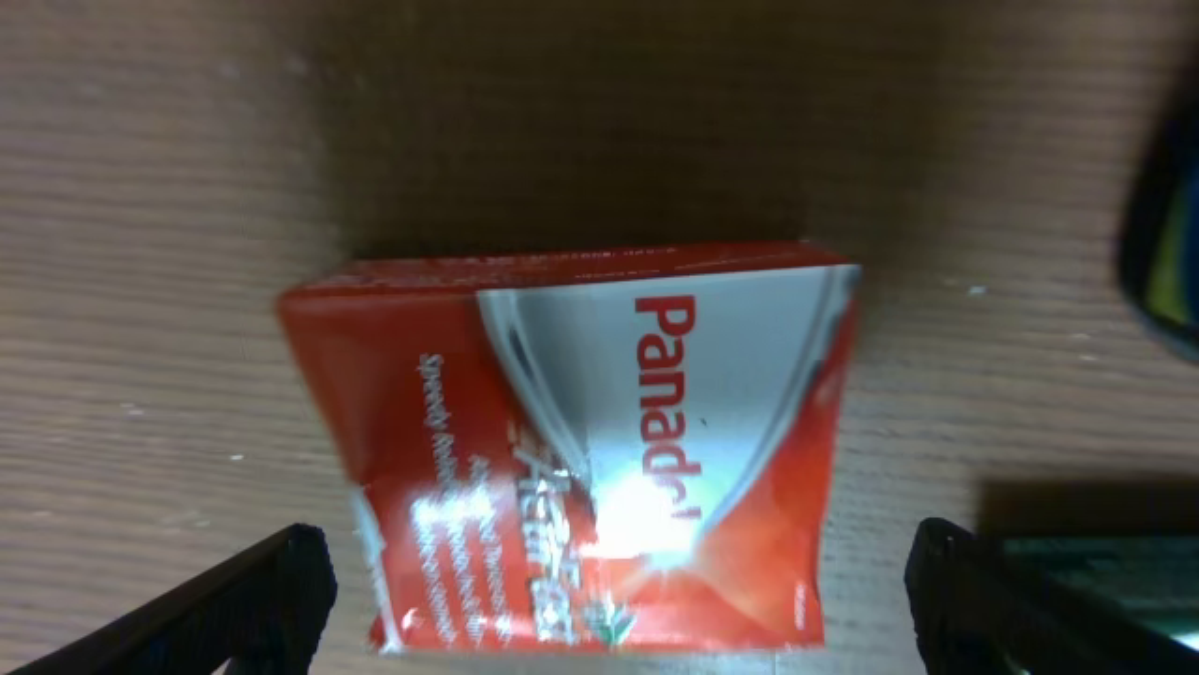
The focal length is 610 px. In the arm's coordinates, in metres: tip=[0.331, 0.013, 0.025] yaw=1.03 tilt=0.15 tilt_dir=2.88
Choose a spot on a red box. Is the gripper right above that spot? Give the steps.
Red box: pixel (583, 450)
Where the gripper would land: (599, 537)
Gap right in the image ≈ -0.003 m
Gap up in the image ≈ 0.016 m
Image right, in the arm's axes = (cos(yaw), sin(yaw)) = (cos(1.03), sin(1.03)) = (0.515, 0.857)
Image up, in the arm's axes = (-sin(yaw), cos(yaw)) = (-0.857, 0.515)
Move = gap right * image right + gap up * image up = -0.003 * (0.515, 0.857) + 0.016 * (-0.857, 0.515) = (-0.015, 0.006) m
Goal = tip + move = (0.331, 0.013) + (-0.015, 0.006) = (0.316, 0.019) m
Distance to move = sqrt((-0.015)^2 + 0.006^2) = 0.016 m
Lined up (within 0.02 m)? 0.016 < 0.02, so yes
